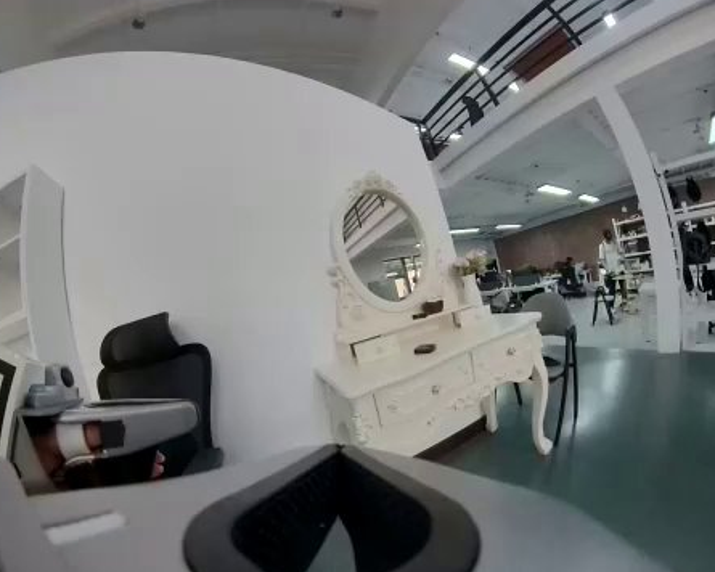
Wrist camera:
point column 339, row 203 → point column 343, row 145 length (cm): 38
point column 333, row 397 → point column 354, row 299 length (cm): 44
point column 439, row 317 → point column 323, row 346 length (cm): 60
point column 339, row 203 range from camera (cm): 114
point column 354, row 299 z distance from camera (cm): 110
